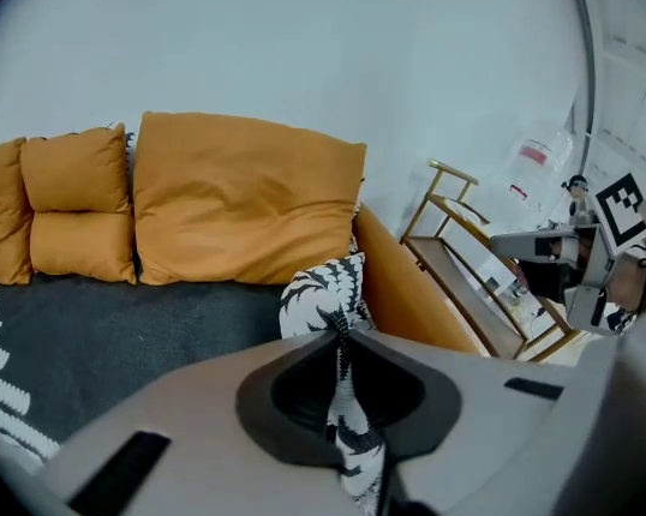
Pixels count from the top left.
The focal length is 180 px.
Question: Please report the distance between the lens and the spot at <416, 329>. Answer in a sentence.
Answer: Seen from the camera, the spot at <416, 329> lies at a depth of 13.0 inches.

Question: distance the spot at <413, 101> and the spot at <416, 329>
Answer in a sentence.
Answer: A straight line from the spot at <413, 101> to the spot at <416, 329> would be 26.0 inches long.

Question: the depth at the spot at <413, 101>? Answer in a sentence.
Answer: The spot at <413, 101> is at a depth of 16.3 inches.

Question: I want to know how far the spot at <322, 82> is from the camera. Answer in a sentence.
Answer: The spot at <322, 82> is at a depth of 13.3 inches.

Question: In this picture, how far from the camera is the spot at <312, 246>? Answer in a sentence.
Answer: Looking through the camera, the spot at <312, 246> is about 15.9 inches away.

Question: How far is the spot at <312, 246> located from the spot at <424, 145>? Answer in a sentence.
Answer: The straight-line distance between the spot at <312, 246> and the spot at <424, 145> is 22.9 inches.

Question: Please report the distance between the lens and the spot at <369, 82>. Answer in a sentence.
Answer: In this image, the depth of the spot at <369, 82> is roughly 14.0 inches.

